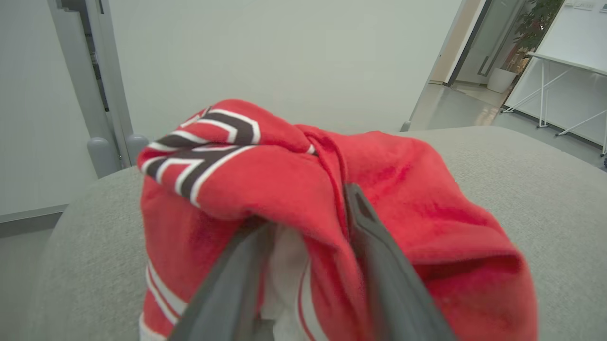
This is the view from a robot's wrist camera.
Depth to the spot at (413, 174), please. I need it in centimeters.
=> 12.2 cm
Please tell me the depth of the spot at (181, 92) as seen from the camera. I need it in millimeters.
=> 489 mm
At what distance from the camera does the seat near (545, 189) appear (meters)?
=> 0.352 m
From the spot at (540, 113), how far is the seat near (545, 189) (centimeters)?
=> 327.1 cm
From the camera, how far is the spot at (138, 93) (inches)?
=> 17.8 in
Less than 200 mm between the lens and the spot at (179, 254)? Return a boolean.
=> true
